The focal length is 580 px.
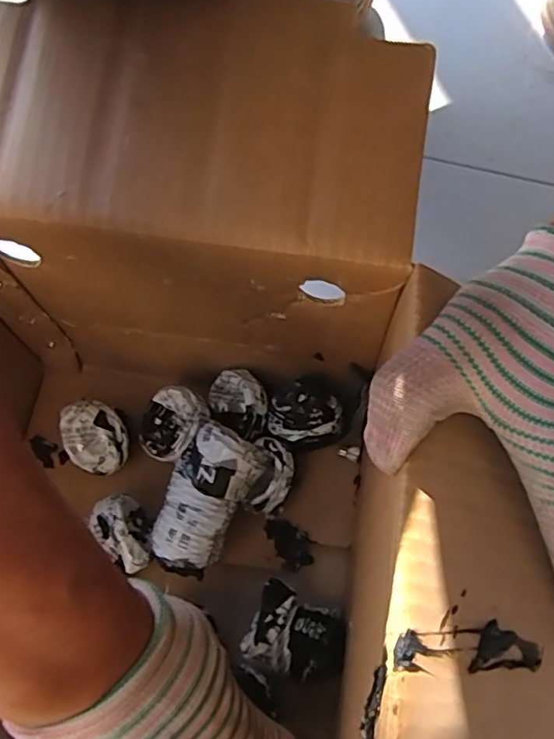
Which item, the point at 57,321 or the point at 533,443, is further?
the point at 57,321

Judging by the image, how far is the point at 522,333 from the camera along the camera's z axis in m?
0.222

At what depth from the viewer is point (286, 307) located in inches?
12.72

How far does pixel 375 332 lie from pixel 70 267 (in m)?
0.169

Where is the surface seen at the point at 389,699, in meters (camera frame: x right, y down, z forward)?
(0.039, 0.115, 0.195)

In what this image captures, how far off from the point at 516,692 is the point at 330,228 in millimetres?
206

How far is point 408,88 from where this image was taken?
275 mm

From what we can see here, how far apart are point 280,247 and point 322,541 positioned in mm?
215

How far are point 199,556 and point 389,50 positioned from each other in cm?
29.1

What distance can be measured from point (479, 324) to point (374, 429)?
5.7cm

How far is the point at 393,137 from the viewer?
0.890 feet

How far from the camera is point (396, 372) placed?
221 millimetres

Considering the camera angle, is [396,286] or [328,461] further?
[328,461]

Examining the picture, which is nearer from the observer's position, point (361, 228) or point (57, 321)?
point (361, 228)

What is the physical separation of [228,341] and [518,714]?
259 mm

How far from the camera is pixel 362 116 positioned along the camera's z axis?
10.77 inches

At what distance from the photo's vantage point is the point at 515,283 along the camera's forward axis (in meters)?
0.232

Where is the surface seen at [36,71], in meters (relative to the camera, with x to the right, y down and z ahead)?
(-0.114, -0.141, 0.291)

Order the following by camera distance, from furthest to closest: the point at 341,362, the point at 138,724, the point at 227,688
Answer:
the point at 341,362
the point at 227,688
the point at 138,724

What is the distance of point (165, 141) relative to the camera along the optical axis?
27.8 centimetres

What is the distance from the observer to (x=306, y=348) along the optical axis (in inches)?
14.53

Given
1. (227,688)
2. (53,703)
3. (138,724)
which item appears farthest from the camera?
(227,688)

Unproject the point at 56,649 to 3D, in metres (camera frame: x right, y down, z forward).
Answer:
(-0.078, 0.099, 0.203)
